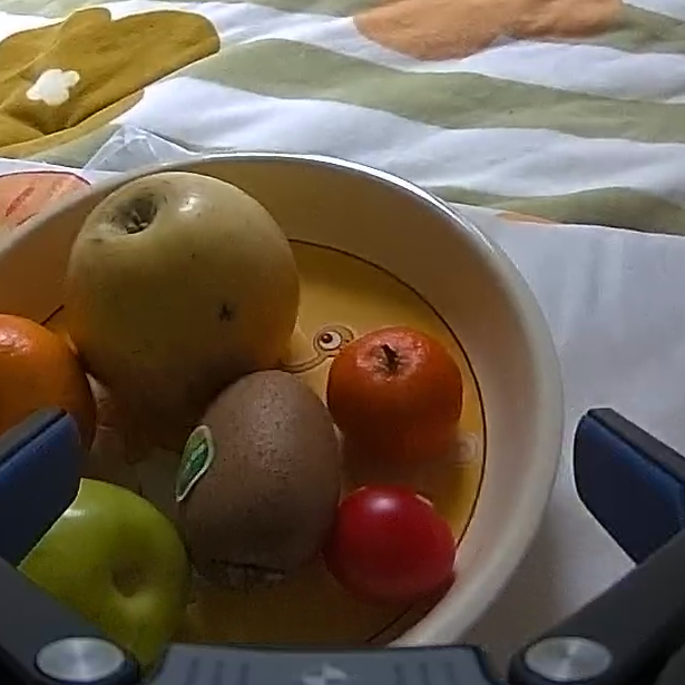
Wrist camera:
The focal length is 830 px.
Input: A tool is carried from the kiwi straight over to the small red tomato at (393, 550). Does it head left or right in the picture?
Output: Right
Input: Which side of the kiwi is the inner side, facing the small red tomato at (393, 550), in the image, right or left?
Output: Right
